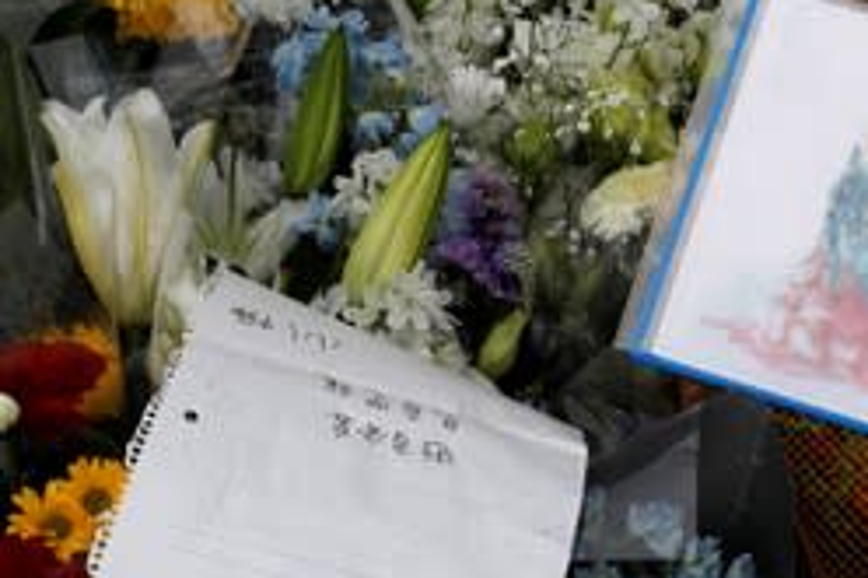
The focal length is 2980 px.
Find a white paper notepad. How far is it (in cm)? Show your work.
Position in the image: (348, 495)
Endpoints: (141, 425), (565, 572)
Size in pixels = sqrt((565 - 141)^2 + (572 - 425)^2) = 449 px
True size: about 20.9 cm
Depth = focal length * true size / size in pixels = 2980 * 20.9 / 449 = 138.7 cm
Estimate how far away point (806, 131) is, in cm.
159.2
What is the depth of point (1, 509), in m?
1.446
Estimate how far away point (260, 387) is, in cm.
139.2
